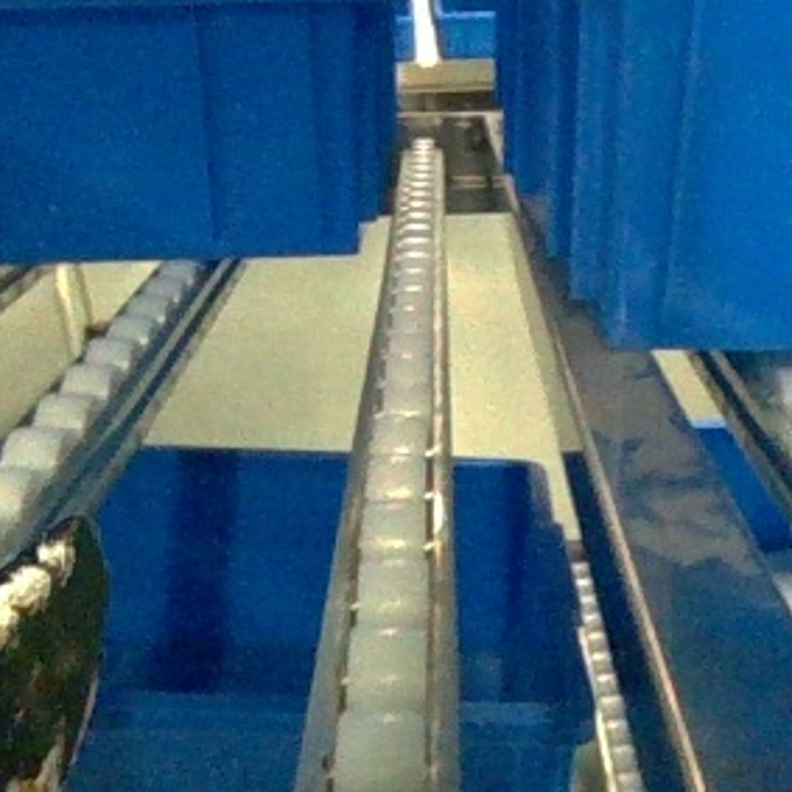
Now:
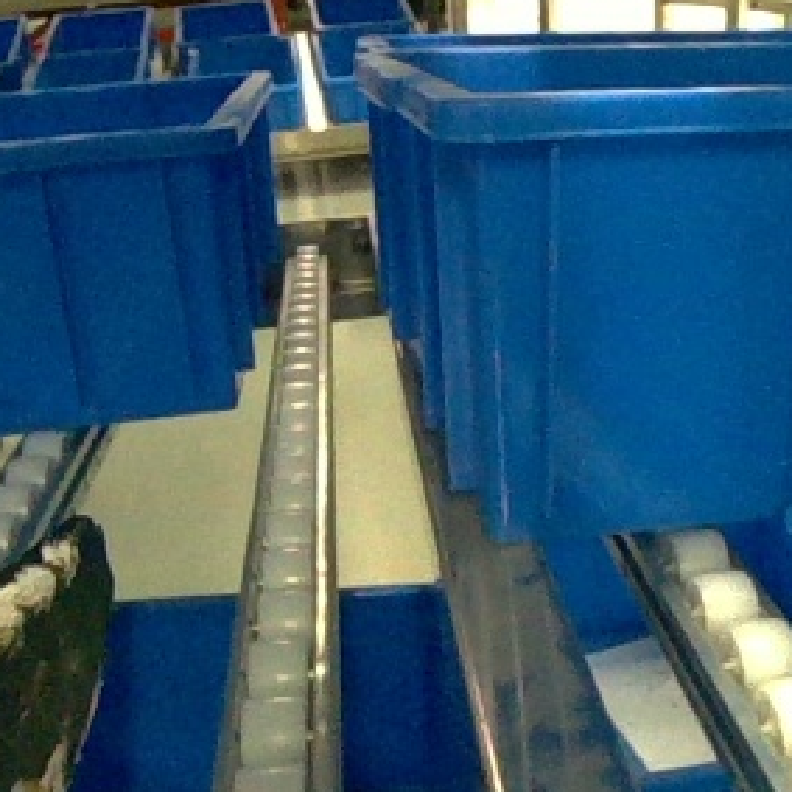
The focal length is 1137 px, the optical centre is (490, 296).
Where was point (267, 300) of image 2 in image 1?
[386, 177]
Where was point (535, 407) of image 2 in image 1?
[662, 216]
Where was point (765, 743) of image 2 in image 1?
out of view
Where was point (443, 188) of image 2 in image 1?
[590, 1]
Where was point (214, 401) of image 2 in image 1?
[338, 245]
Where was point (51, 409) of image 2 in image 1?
[187, 239]
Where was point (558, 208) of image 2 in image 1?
[702, 19]
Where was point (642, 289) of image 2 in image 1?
[774, 108]
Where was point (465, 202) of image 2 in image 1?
[614, 11]
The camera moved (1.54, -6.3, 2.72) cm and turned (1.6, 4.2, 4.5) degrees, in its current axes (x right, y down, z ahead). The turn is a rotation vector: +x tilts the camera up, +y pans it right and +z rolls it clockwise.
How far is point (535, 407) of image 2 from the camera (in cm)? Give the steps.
Match in image 1: (662, 216)
Lens distortion: small
With the camera's turn undone = (662, 216) rotated by (-1.6, -4.2, -4.5) degrees = (572, 238)
Shift in y = 238 - 407 = -169 px
Pixels from centre = 238 - 296 = -58 px
Depth = (focal length × move down - pixels from centre × move ahead) / shift = (1137 × (-6.3) - (-58) × 2.72) / (-169) = (-7163.1 - (-157.76)) / (-169) = -7005.34 / (-169) = 41.5 cm
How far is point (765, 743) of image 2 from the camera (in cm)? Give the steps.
Match in image 1: out of view, so can't triangulate
Depth by eye ≈ 36.1 cm
